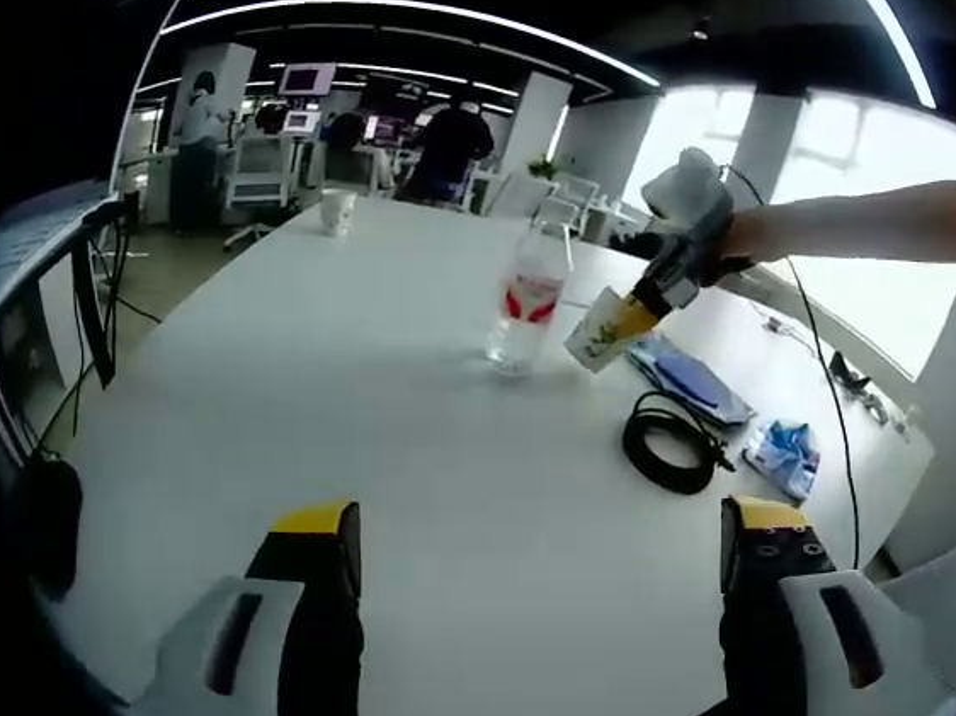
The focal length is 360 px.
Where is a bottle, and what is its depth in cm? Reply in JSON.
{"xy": [531, 291], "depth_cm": 31.8}
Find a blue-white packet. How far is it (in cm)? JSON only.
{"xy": [779, 451], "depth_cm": 32.6}
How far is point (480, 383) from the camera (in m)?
0.339
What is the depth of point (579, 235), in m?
3.441
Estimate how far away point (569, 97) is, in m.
5.282
